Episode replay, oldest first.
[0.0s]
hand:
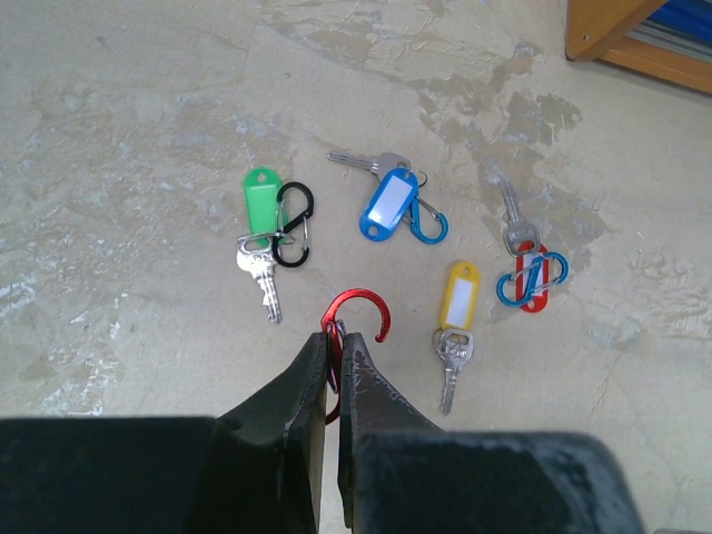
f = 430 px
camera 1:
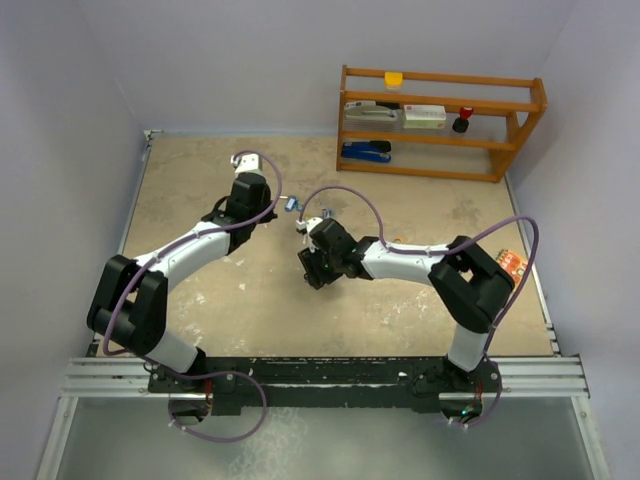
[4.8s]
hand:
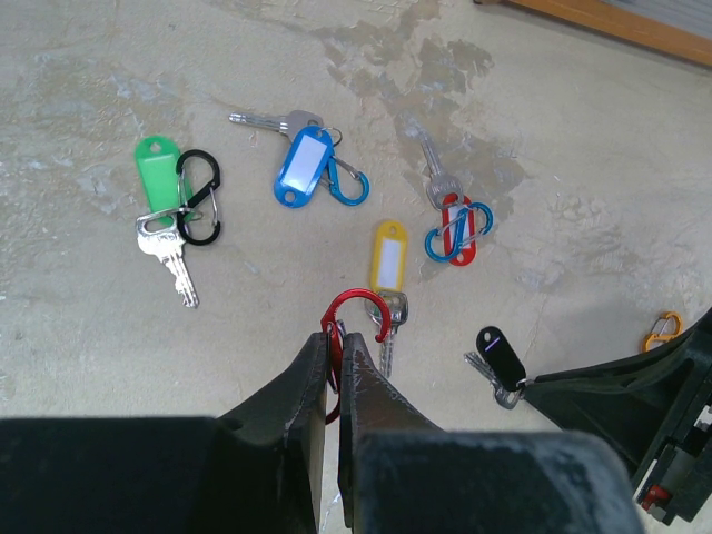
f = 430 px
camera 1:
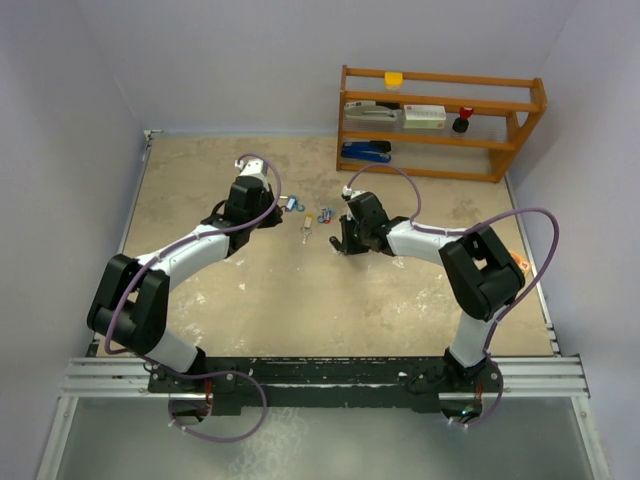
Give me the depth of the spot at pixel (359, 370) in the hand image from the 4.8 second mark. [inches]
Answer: From where the picture was taken, the spot at pixel (359, 370) in the hand image from the 4.8 second mark is about 4.1 inches away.
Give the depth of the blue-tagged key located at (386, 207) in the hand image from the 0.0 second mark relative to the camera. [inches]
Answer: The blue-tagged key located at (386, 207) in the hand image from the 0.0 second mark sits 10.5 inches from the camera.
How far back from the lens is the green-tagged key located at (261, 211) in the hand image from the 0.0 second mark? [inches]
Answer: The depth of the green-tagged key located at (261, 211) in the hand image from the 0.0 second mark is 10.0 inches.
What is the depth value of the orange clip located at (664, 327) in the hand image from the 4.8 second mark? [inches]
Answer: The orange clip located at (664, 327) in the hand image from the 4.8 second mark sits 13.6 inches from the camera.
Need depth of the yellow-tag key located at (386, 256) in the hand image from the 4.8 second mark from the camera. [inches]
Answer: Relative to the camera, the yellow-tag key located at (386, 256) in the hand image from the 4.8 second mark sits at a depth of 10.5 inches.
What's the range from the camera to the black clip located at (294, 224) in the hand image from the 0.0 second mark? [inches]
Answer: Measured from the camera, the black clip located at (294, 224) in the hand image from the 0.0 second mark is 10.0 inches away.
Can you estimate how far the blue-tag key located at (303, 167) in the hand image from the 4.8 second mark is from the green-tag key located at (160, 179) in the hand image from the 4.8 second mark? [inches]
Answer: The 3D distance between the green-tag key located at (160, 179) in the hand image from the 4.8 second mark and the blue-tag key located at (303, 167) in the hand image from the 4.8 second mark comes to 3.0 inches.
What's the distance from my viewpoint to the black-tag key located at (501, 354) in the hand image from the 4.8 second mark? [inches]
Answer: The camera is separated from the black-tag key located at (501, 354) in the hand image from the 4.8 second mark by 11.5 inches.
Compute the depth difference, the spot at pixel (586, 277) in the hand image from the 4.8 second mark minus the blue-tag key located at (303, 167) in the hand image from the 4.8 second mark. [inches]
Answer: The spot at pixel (586, 277) in the hand image from the 4.8 second mark sits deeper in the scene than the blue-tag key located at (303, 167) in the hand image from the 4.8 second mark, by 3.2 inches.
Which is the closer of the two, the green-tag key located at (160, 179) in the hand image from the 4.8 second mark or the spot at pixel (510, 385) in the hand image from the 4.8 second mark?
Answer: Between the green-tag key located at (160, 179) in the hand image from the 4.8 second mark and the spot at pixel (510, 385) in the hand image from the 4.8 second mark, the lens is nearest to the green-tag key located at (160, 179) in the hand image from the 4.8 second mark.
